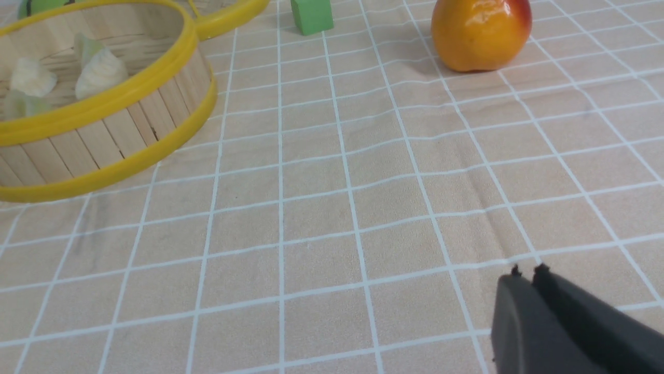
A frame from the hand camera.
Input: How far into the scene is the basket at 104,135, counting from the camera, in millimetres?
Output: 346
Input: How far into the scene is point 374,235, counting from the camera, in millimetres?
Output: 296
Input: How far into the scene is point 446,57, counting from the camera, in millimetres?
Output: 411
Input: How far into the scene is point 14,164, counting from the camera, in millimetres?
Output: 340
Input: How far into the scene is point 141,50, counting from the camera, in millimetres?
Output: 472
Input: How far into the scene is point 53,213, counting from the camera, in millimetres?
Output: 351
